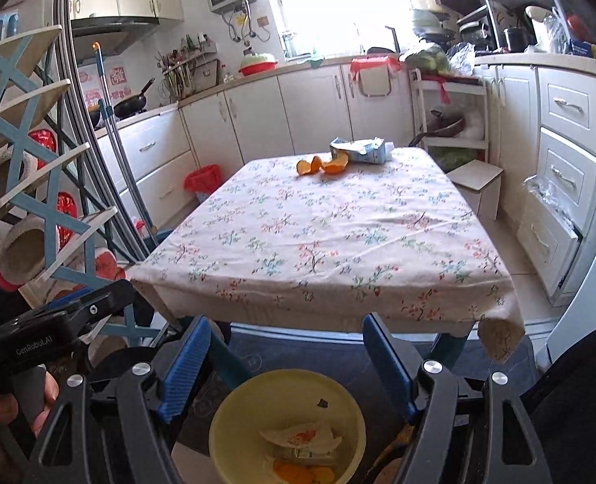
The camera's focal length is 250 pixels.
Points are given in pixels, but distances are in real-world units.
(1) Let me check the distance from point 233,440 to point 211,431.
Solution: About 2.6 in.
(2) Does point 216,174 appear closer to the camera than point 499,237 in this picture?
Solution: No.
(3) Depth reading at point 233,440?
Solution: About 11.9 in.
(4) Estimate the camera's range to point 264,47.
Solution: About 59.7 in.
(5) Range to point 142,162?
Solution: About 47.3 in.
